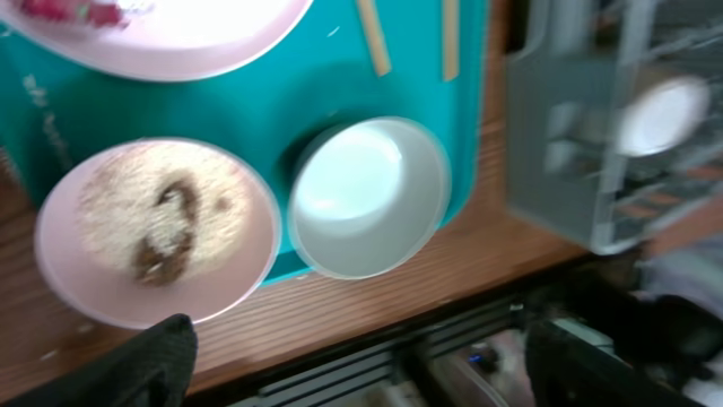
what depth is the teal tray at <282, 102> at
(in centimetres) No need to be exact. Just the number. 25
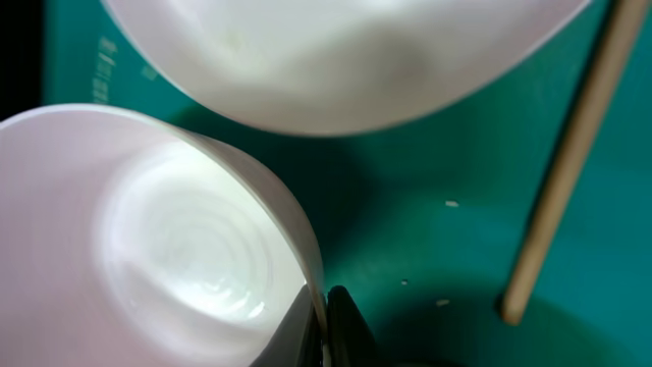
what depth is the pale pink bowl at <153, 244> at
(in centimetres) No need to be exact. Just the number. 14
